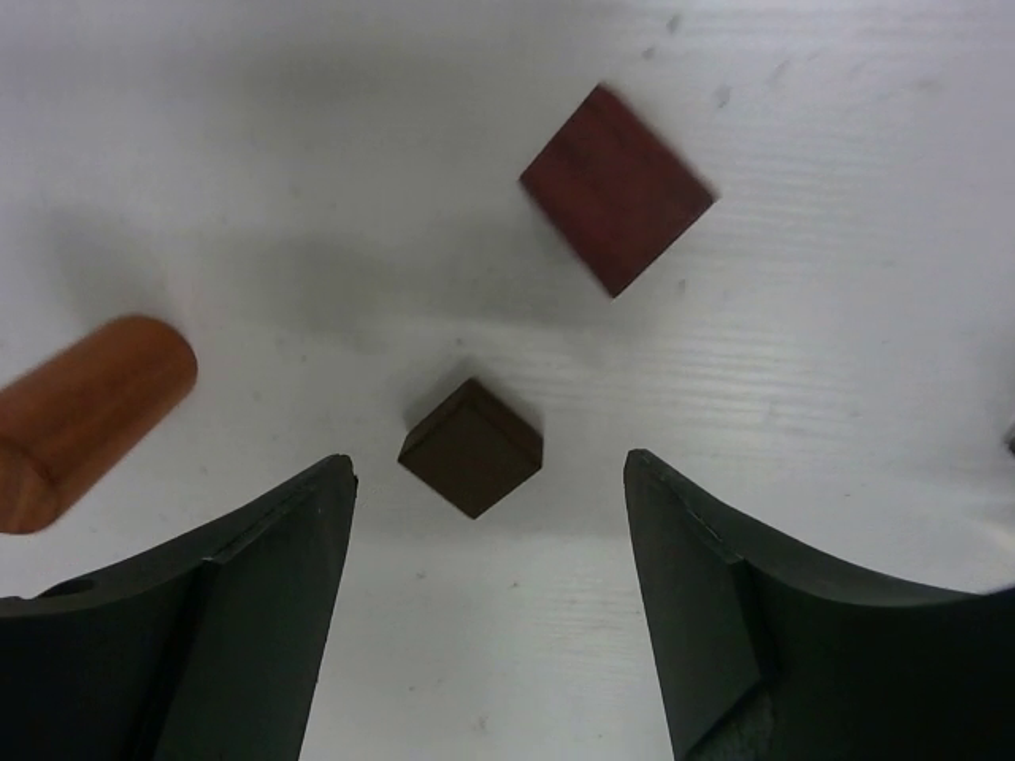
Which way, right or left, should the view swing so the shot moves off the orange-brown cylinder @ (88, 416) and onto the dark brown cube @ (471, 449)?
(A) left (B) right
(B) right
Taking x as the pixel column, increasing rightward, which object would argmax over x return: the orange-brown cylinder @ (88, 416) or the dark brown cube @ (471, 449)?
(A) the orange-brown cylinder (B) the dark brown cube
(B) the dark brown cube
Taking the top-left corner as the origin, which would have the minimum y pixel coordinate, the orange-brown cylinder @ (88, 416) or the larger reddish-brown block @ (617, 189)?
(A) the larger reddish-brown block (B) the orange-brown cylinder
(A) the larger reddish-brown block
